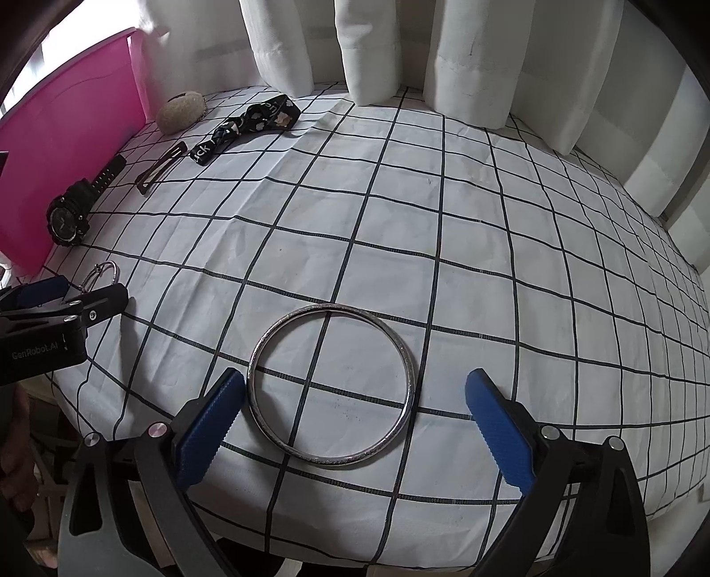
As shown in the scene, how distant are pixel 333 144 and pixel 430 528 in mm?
251

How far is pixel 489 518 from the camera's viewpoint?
0.267 feet

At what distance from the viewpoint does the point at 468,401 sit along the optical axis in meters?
0.10

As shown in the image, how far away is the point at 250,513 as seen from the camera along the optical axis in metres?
0.08

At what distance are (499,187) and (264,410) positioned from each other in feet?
0.69

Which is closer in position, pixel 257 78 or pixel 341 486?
pixel 341 486

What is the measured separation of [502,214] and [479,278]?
2.45 inches

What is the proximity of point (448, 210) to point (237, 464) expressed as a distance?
0.18 m

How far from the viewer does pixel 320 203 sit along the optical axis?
0.16 metres

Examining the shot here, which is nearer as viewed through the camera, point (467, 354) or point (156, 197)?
point (467, 354)

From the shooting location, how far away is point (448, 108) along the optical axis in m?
0.21

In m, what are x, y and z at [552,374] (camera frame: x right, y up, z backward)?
(0.101, -0.037, -0.111)

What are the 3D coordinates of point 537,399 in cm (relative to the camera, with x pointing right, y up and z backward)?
(8.8, -4.7, -10.6)

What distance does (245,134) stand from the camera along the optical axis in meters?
0.21

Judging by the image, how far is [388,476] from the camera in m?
0.09

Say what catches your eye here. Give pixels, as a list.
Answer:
- plain silver bangle (331, 307)
- clasp bangle (101, 267)

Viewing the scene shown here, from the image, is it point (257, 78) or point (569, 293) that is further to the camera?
point (257, 78)

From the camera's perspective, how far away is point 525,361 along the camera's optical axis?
0.378 feet
